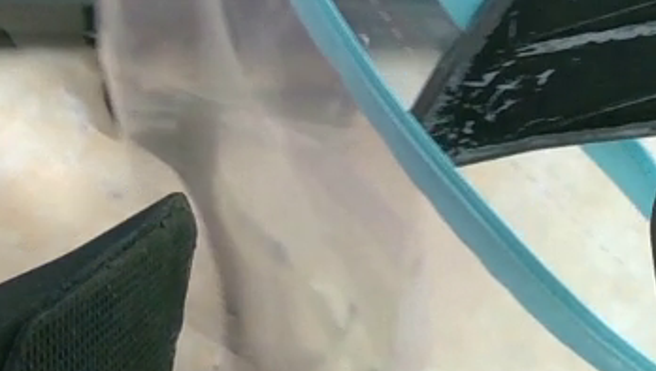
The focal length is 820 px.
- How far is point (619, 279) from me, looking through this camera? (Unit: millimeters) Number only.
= 455
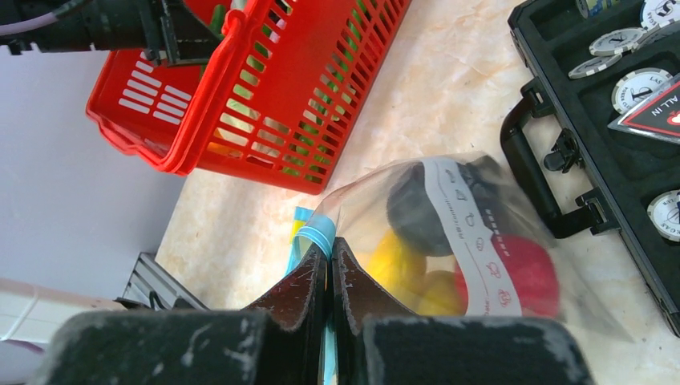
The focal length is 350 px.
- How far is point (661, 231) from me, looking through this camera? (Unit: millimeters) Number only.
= 258
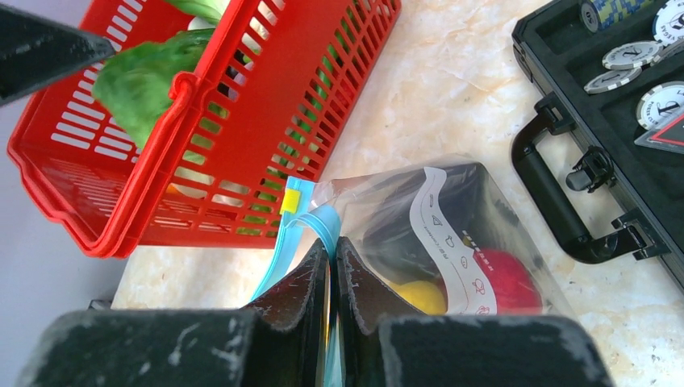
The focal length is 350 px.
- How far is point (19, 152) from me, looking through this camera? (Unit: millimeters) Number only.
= 410
